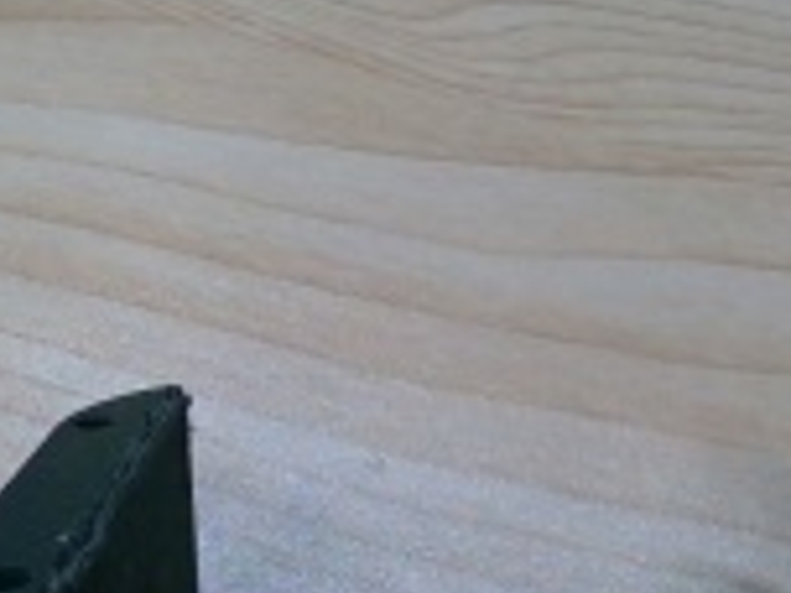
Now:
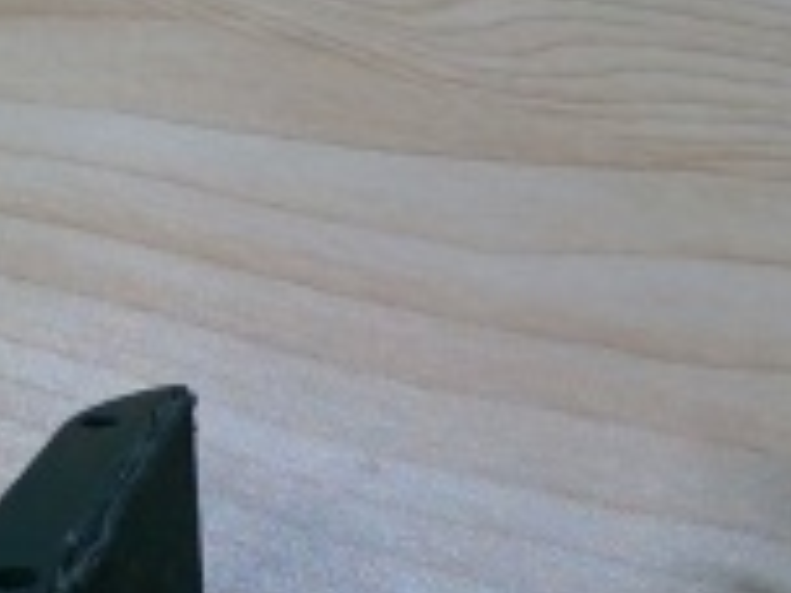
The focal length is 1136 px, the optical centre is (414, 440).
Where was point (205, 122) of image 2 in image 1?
[213, 125]
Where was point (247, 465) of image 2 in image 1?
[252, 461]
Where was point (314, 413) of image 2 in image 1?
[320, 411]
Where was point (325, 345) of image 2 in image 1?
[331, 345]
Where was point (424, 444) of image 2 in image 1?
[429, 442]
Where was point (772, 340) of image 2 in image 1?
[776, 343]
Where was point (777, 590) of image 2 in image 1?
[781, 589]
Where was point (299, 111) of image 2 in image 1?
[306, 115]
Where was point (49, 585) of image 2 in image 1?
on the gripper
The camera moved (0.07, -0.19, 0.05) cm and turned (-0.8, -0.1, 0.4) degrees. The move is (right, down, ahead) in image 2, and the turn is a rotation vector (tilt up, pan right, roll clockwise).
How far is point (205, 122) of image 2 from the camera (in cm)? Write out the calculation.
Match in image 1: (213, 125)
Lens distortion: small
Without the rotation = (213, 125) rotated by (0.8, 0.1, -0.4) degrees = (212, 109)
Shift in y = 109 - 122 = -13 px
Pixels from centre = 109 - 440 = -331 px
Depth = (focal length · move down - pixels from centre · move ahead) / shift = (1136 · (-0.19) - (-331) · 0.05) / (-13) = (-215.84 - (-16.55)) / (-13) = -199.29 / (-13) = 15.3 cm
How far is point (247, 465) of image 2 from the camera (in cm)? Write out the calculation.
Match in image 1: (252, 461)
Lens distortion: small
Without the rotation = (252, 461) rotated by (0.8, 0.1, -0.4) degrees = (254, 446)
Shift in y = 446 - 465 = -19 px
Pixels from centre = 446 - 440 = 6 px
Depth = (focal length · move down - pixels from centre · move ahead) / shift = (1136 · (-0.19) - 6 · 0.05) / (-19) = (-215.84 - 0.3) / (-19) = -216.14 / (-19) = 11.4 cm
